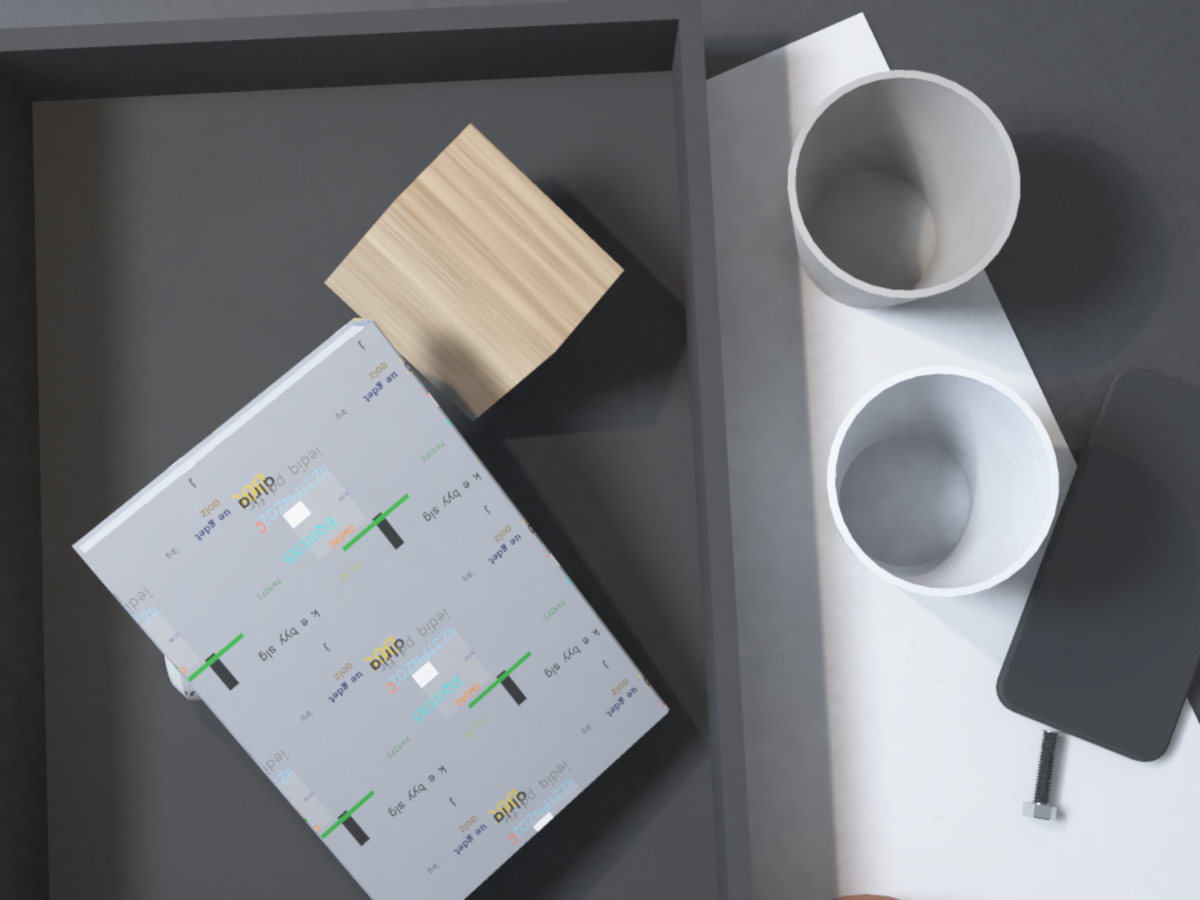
pixel <740, 889> depth estimate: 785 mm.
camera range to the block at <474, 274>: 782 mm.
real distance the cup at <942, 481> to the bolt at <1043, 781>: 133 mm.
depth of the bolt at <1043, 781>: 856 mm.
distance from camera to pixel <791, 8>: 902 mm.
the cup at <942, 481> camera distance: 874 mm.
